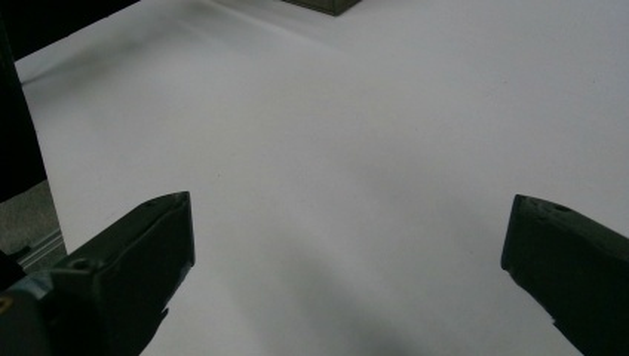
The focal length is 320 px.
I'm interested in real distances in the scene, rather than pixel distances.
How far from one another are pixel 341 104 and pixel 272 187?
7.8cm

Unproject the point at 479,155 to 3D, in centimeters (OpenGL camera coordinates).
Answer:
(8.8, 1.2, -17.0)

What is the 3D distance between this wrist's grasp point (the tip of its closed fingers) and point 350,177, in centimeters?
7.2

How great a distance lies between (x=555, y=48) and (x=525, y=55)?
0.018 m

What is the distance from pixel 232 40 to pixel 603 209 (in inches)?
12.54

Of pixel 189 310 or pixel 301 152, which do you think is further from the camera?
pixel 301 152

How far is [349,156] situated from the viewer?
0.193m

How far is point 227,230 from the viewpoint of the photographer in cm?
18.3

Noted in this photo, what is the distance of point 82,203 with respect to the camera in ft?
0.750

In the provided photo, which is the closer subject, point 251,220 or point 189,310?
point 189,310

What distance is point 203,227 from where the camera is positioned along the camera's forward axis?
18.8 cm

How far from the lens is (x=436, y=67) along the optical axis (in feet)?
0.729

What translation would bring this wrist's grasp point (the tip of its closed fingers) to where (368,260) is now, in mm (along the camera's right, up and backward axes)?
(17, -32, -39)

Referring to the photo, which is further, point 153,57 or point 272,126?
point 153,57

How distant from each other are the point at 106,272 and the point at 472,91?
0.688ft

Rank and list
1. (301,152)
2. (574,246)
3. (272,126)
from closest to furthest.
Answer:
(574,246)
(301,152)
(272,126)

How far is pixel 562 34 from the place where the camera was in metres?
0.210

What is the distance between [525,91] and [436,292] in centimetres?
13.5

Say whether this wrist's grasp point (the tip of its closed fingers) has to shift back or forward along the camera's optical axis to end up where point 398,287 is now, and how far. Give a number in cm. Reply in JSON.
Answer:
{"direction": "forward", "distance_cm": 2.8}

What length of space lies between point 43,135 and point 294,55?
0.249 metres

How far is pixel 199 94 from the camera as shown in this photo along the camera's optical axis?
0.280 meters

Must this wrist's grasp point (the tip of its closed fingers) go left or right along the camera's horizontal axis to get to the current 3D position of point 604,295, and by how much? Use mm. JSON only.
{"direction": "right", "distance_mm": 48}

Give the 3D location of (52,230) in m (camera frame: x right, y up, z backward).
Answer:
(-1.020, -0.206, -1.249)

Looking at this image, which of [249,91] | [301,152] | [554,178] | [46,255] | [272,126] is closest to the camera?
[554,178]

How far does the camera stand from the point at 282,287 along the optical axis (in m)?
0.154

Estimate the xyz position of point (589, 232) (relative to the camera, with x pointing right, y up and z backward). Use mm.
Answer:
(58, -11, -67)

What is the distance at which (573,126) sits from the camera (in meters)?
0.166
